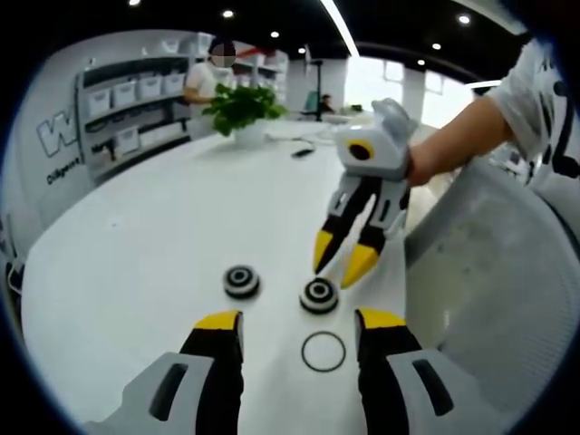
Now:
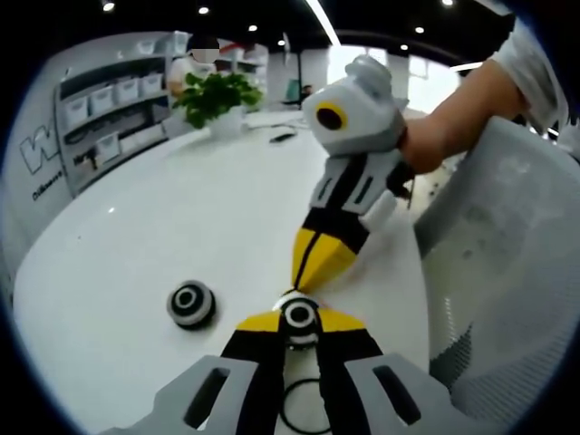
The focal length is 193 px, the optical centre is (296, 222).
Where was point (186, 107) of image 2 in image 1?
[215, 115]
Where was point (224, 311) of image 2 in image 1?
[264, 287]
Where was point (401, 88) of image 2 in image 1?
[417, 103]
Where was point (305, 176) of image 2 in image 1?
[323, 192]
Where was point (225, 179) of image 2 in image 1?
[255, 188]
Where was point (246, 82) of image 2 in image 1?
[272, 96]
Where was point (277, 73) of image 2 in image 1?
[297, 83]
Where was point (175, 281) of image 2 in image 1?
[222, 266]
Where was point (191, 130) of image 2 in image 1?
[214, 134]
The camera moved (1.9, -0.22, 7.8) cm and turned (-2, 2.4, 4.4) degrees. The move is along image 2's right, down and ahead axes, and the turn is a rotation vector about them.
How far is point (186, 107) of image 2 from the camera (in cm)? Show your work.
Same point in image 1: (215, 115)
Lens distortion: too large to triangulate
Estimated depth ≈ 54.9 cm
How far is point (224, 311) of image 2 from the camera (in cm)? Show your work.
Same point in image 1: (264, 287)
Lens distortion: too large to triangulate
Estimated depth ≈ 14.2 cm
